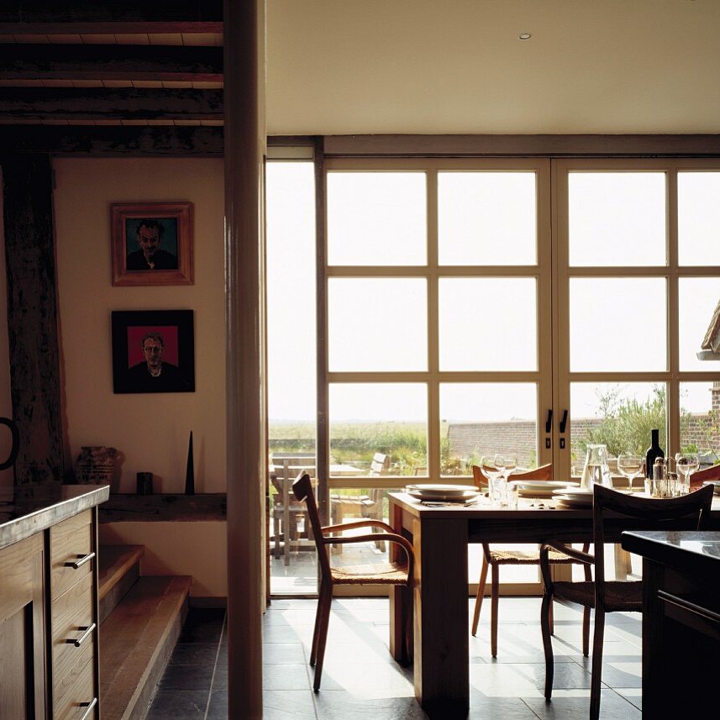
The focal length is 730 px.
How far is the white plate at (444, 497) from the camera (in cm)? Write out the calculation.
Endpoints: (408, 493), (477, 498)
Actual span: about 31.2 cm
Apparent span = sqrt((477 - 408)^2 + (498 - 493)^2) = 69 px
Distance from the camera = focal length * actual span / apparent span = 730 * 31.2 / 69 = 330.1 cm
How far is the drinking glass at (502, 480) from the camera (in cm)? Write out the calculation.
Endpoints: (505, 455), (504, 506)
Actual span: about 23.1 cm
Apparent span = sqrt((505 - 504)^2 + (506 - 455)^2) = 51 px
Distance from the camera = focal length * actual span / apparent span = 730 * 23.1 / 51 = 330.6 cm
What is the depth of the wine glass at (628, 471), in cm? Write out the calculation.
Endpoints: (630, 454), (630, 489)
Actual span: about 15.8 cm
Apparent span = 489 - 454 = 35 px
Distance from the camera = focal length * actual span / apparent span = 730 * 15.8 / 35 = 329.5 cm
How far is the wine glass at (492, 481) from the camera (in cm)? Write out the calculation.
Endpoints: (494, 455), (501, 504)
Actual span: about 21.4 cm
Apparent span = sqrt((501 - 494)^2 + (504 - 455)^2) = 49 px
Distance from the camera = focal length * actual span / apparent span = 730 * 21.4 / 49 = 318.8 cm
